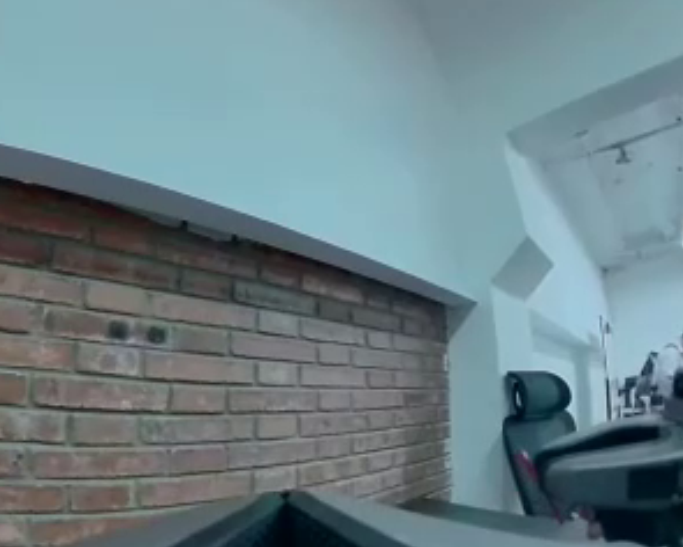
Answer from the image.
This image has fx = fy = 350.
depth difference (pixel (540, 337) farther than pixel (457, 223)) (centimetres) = 69.8
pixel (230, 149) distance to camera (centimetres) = 61.8
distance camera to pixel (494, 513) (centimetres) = 76.7
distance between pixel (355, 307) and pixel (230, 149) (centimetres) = 52.9
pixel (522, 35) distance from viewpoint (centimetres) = 140.2
